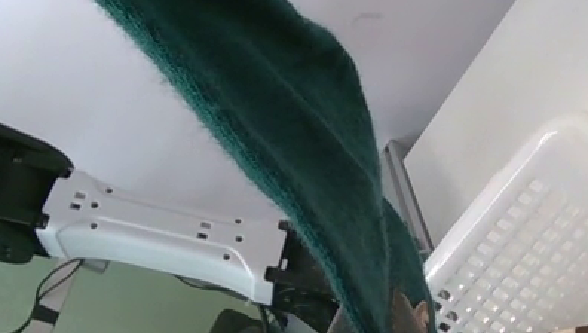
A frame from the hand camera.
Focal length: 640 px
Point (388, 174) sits 809 millimeters from the camera.
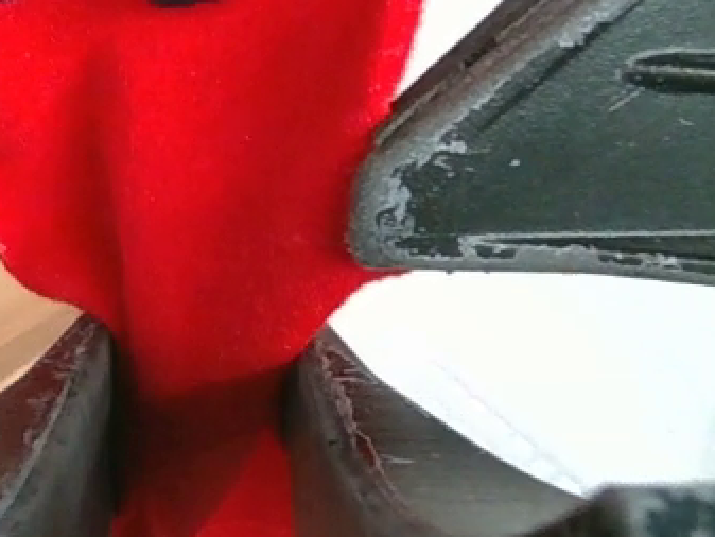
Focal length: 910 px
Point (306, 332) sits 126 millimeters from the camera.
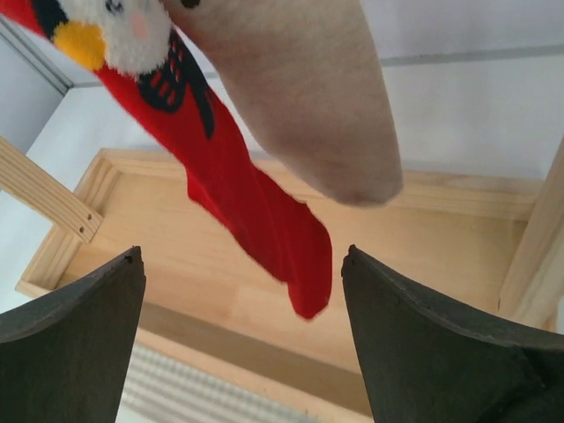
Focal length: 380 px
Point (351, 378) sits 345 millimeters from the camera.
